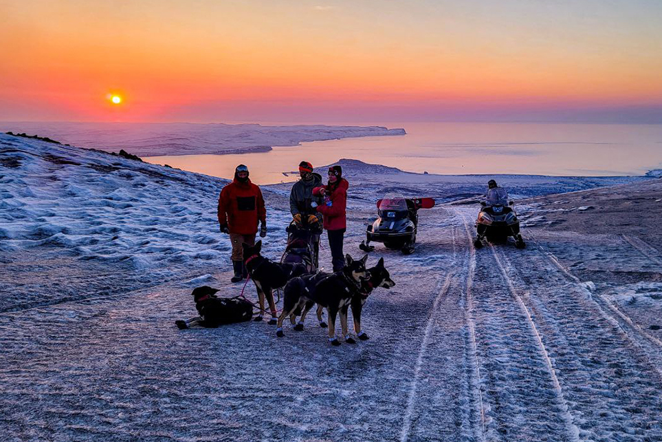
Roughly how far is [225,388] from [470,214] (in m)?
19.5

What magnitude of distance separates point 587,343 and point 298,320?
150 inches

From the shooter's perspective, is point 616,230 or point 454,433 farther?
point 616,230

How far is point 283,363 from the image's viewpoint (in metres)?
5.57

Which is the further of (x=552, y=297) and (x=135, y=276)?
(x=135, y=276)

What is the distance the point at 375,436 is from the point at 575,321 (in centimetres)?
428

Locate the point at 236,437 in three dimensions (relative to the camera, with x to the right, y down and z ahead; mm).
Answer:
(-811, 1848, 4100)

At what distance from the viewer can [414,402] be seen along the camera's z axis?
470cm

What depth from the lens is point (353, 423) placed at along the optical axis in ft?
14.2

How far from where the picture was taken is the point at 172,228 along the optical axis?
49.3ft

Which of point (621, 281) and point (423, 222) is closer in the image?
point (621, 281)

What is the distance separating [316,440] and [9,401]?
295cm

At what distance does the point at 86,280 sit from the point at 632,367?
8.83 meters

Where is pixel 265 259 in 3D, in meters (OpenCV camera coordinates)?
(-0.95, 0.55, 6.93)

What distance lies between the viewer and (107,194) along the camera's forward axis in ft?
60.7

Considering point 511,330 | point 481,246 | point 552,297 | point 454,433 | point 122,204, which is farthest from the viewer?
point 122,204

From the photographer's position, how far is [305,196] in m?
8.81

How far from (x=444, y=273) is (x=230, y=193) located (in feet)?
16.3

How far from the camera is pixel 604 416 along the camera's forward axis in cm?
441

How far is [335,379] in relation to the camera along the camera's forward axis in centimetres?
519

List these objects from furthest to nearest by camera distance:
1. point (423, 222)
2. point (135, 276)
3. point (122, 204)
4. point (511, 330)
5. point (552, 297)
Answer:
point (423, 222), point (122, 204), point (135, 276), point (552, 297), point (511, 330)

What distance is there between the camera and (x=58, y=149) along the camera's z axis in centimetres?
2738

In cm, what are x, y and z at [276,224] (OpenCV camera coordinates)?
(-196, 14, 1729)
